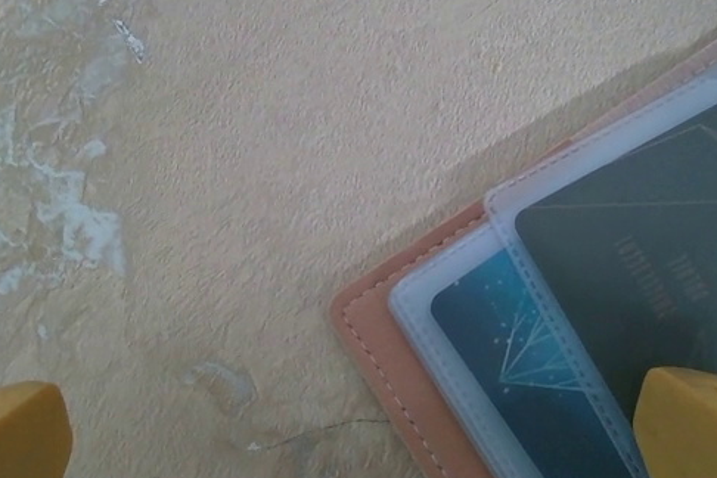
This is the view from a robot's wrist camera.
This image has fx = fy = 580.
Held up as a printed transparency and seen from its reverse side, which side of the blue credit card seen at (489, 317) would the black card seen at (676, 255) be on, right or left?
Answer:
left
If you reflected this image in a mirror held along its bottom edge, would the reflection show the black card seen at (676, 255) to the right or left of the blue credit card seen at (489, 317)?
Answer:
right
